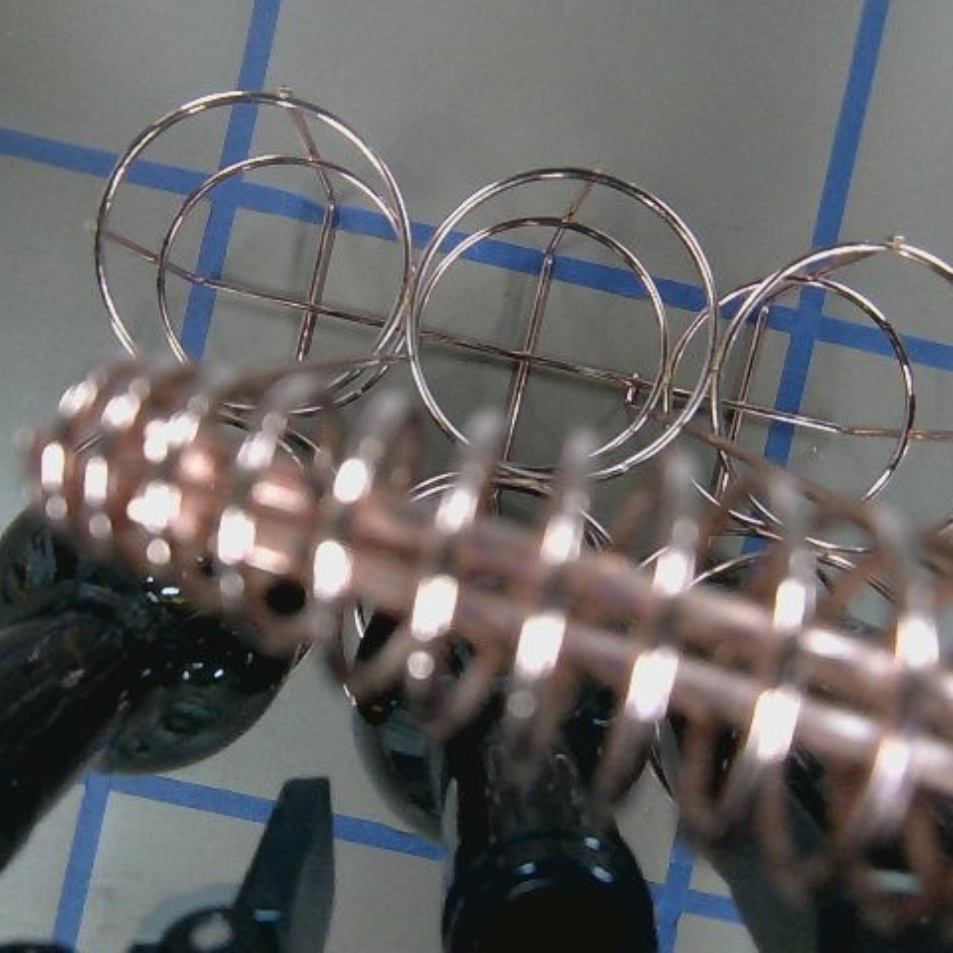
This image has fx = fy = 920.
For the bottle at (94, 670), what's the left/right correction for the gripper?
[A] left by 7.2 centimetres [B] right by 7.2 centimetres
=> A
